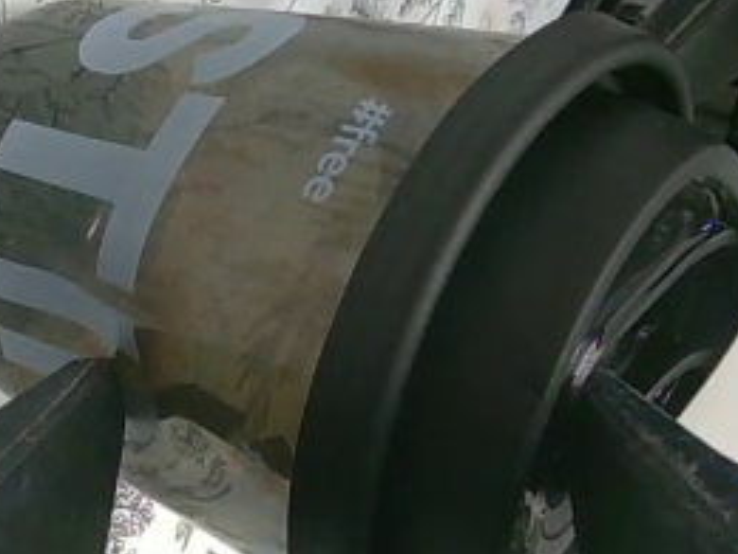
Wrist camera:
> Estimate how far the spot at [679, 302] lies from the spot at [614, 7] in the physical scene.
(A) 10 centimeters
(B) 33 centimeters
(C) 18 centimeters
B
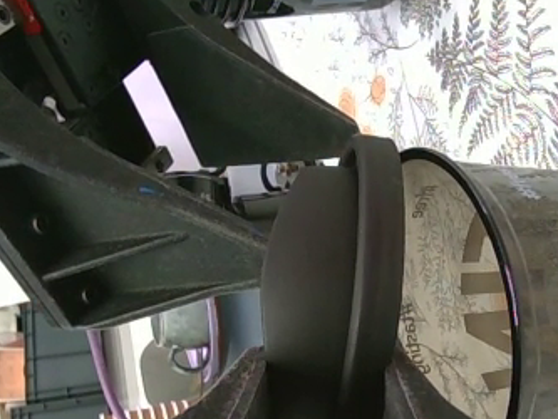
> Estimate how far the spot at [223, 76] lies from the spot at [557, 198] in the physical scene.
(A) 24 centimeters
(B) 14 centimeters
B
